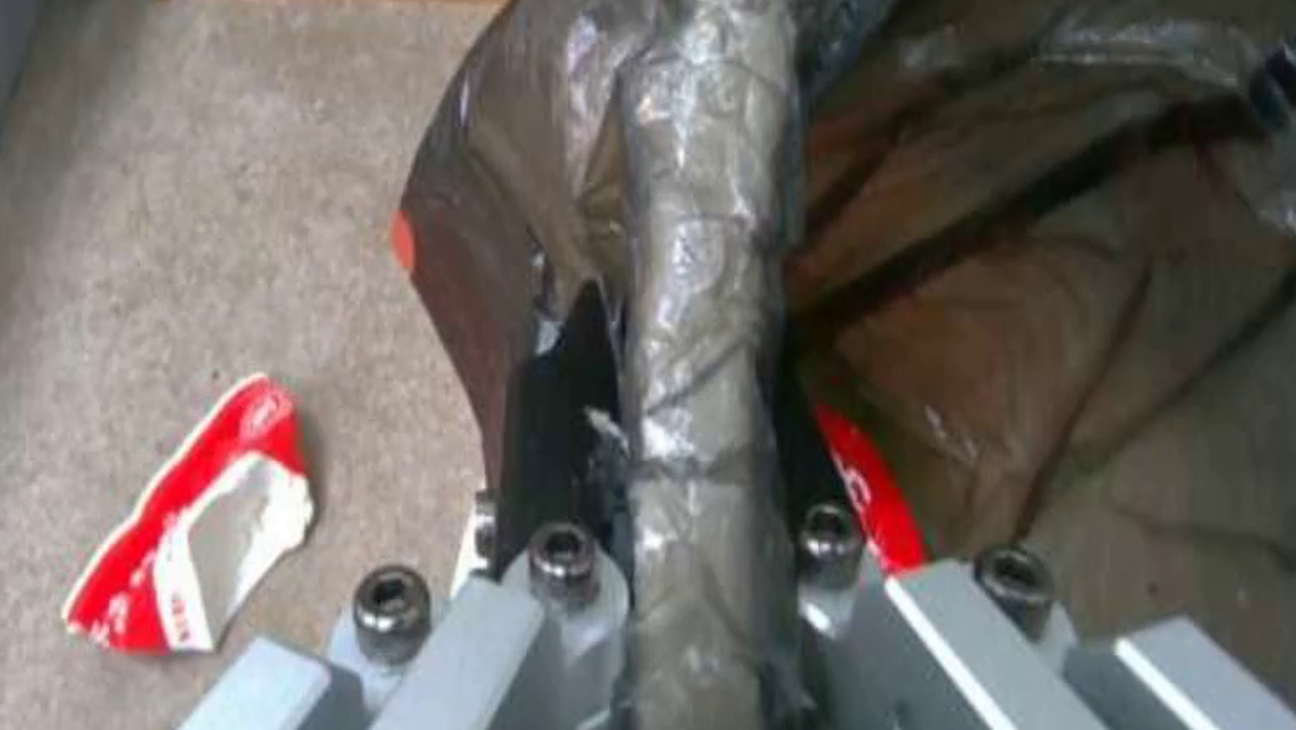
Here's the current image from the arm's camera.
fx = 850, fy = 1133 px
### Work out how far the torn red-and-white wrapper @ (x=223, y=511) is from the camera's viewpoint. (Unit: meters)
0.50 m

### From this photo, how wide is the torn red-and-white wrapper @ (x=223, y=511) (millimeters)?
88 mm

